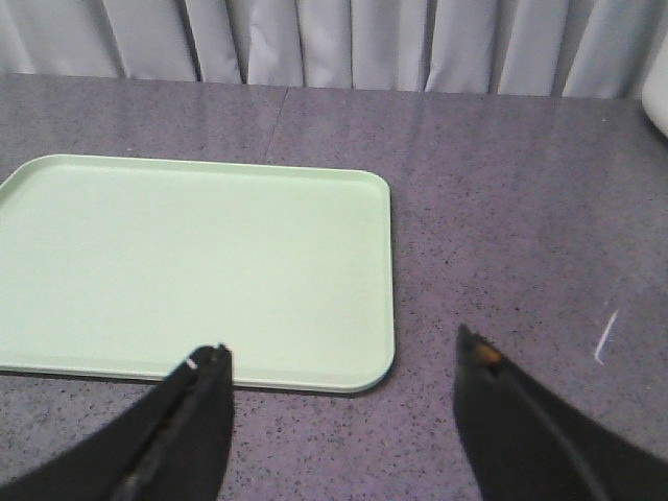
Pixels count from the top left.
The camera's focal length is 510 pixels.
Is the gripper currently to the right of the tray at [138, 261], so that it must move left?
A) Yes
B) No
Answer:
A)
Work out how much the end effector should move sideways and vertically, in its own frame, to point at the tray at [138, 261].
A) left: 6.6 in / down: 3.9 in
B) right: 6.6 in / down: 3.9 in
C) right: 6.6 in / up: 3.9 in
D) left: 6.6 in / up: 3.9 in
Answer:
A)
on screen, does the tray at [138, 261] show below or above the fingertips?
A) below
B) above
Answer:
B)
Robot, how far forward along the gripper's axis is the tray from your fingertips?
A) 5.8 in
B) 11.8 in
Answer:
B)
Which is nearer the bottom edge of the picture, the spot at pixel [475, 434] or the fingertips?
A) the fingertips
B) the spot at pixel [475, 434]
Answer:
B)
